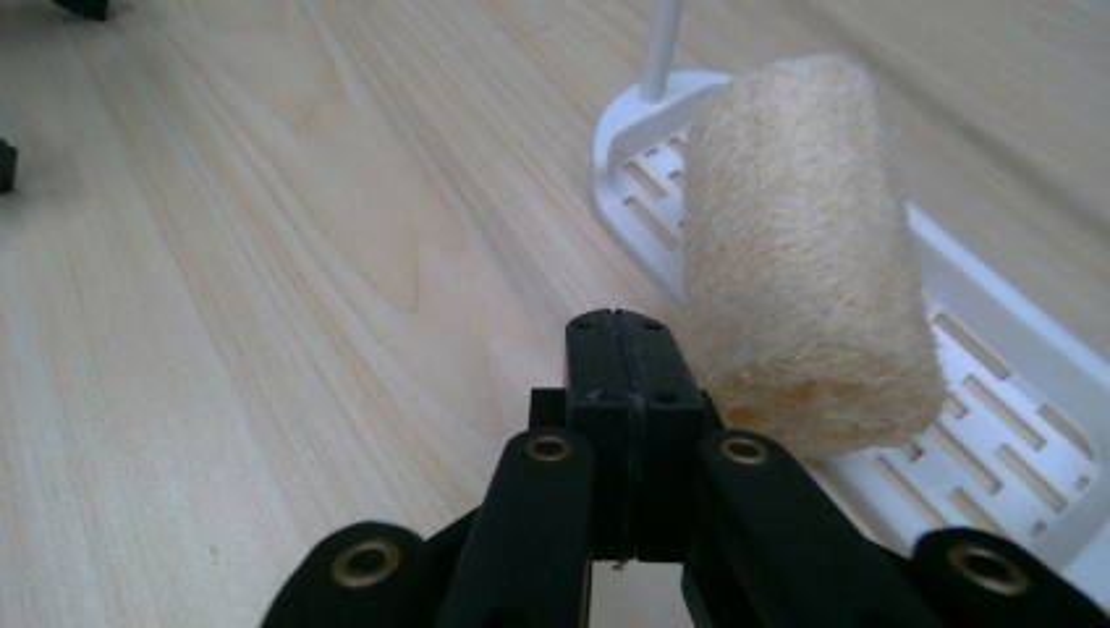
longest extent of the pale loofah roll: 8.7 centimetres
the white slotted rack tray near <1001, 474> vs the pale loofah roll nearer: the pale loofah roll
